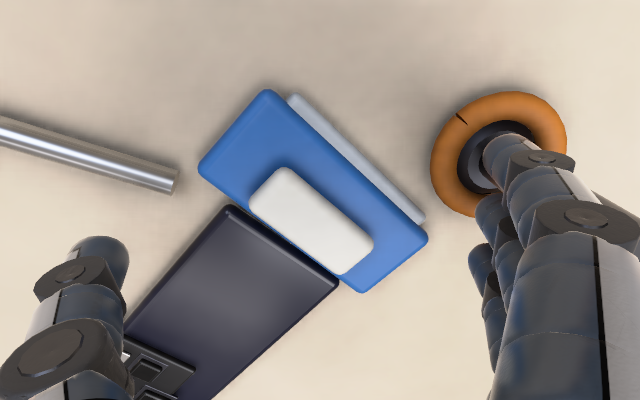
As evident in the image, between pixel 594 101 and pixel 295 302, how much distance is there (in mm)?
171

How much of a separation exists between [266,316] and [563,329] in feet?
0.538

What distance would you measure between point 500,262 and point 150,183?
0.447 feet

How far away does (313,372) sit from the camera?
22.9 centimetres

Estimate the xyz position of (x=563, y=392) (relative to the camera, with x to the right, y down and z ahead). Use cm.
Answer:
(2.8, 2.2, 4.1)

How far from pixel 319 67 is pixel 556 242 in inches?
4.29

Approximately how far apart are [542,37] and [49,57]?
19.6 centimetres

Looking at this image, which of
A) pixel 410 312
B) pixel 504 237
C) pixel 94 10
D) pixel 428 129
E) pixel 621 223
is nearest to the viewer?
pixel 621 223

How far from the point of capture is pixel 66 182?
159 mm

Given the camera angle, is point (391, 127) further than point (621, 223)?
Yes

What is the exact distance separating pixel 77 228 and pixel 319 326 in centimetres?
13.8

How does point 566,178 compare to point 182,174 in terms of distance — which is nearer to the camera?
point 566,178

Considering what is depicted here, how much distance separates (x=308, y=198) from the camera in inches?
5.87

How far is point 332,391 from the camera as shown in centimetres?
23.9

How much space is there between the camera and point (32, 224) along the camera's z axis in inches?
6.60

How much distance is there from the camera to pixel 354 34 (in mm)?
139

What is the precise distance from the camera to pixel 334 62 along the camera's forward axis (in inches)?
5.63

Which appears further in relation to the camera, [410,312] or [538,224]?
[410,312]

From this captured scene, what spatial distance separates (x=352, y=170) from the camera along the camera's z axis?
0.513 ft

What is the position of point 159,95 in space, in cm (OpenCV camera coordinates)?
(-6.6, -4.3, 14.4)

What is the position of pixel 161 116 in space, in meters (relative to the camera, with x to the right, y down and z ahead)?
(-0.067, -0.035, 0.148)

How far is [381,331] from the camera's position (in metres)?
0.216

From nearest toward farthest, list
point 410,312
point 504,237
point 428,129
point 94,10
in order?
1. point 504,237
2. point 94,10
3. point 428,129
4. point 410,312
